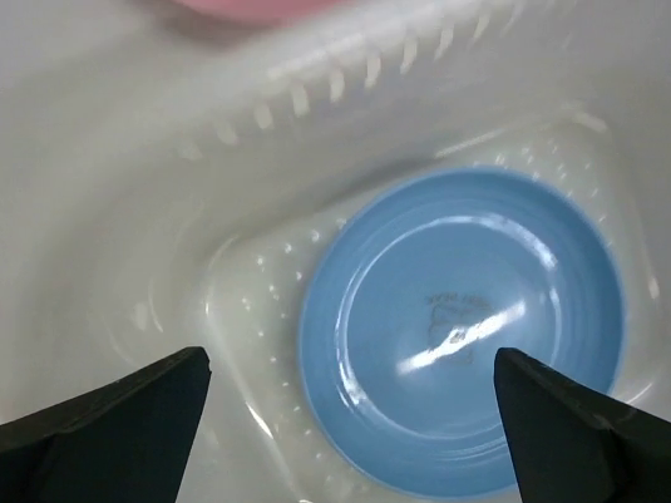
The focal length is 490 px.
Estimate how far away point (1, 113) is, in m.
0.255
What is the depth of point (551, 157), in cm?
30.7
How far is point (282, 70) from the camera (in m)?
0.274
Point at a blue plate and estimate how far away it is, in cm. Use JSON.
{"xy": [467, 264], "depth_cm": 29.3}
